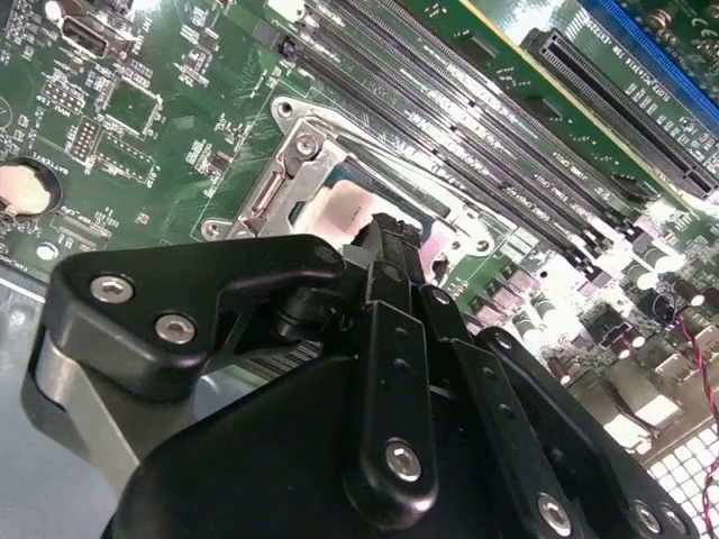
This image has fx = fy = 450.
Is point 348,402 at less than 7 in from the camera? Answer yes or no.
Yes.

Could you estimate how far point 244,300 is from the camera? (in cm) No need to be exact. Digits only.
9

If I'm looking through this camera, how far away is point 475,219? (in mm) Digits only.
178

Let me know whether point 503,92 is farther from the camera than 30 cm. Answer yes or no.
No.

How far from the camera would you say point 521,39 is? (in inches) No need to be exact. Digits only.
6

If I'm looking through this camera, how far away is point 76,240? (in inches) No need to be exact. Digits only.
7

